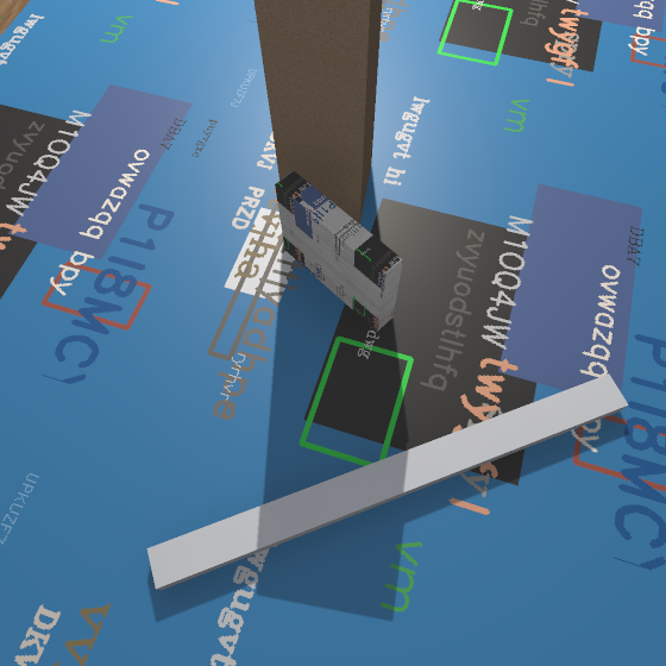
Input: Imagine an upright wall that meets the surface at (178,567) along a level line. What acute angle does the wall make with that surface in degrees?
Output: 90
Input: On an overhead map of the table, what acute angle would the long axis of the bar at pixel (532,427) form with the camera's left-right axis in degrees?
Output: 20
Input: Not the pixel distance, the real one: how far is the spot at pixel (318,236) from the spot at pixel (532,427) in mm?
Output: 175
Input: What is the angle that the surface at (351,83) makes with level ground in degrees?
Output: 90
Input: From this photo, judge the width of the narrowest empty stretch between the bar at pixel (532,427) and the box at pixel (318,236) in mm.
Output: 84
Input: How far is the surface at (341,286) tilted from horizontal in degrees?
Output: 90
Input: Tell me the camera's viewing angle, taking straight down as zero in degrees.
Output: 26
